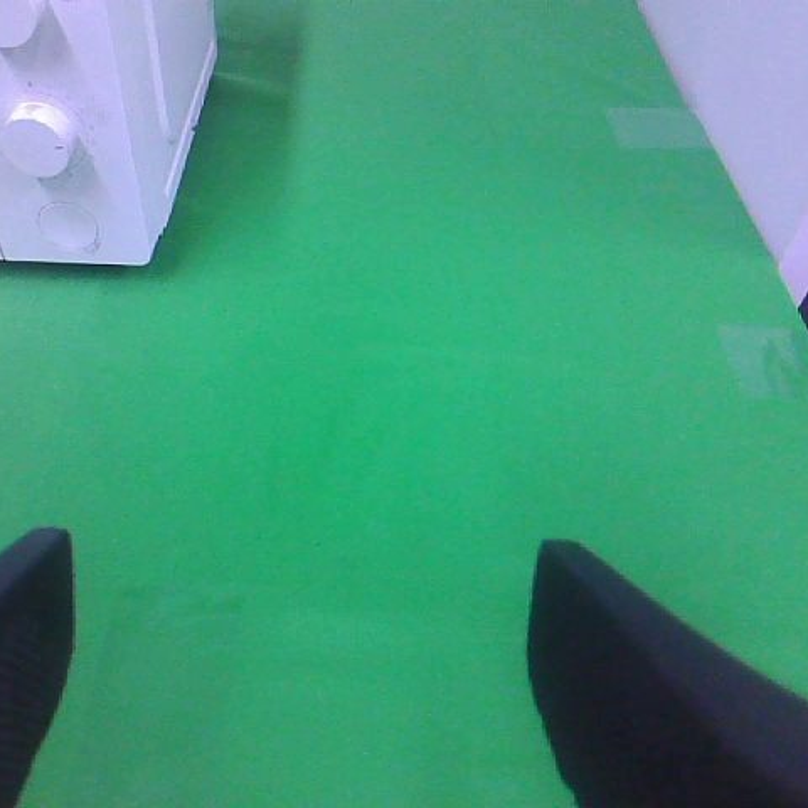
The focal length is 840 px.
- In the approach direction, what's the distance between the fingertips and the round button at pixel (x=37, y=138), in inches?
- 14.0 inches
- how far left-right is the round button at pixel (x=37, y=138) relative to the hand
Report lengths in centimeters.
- left 13.4 centimeters
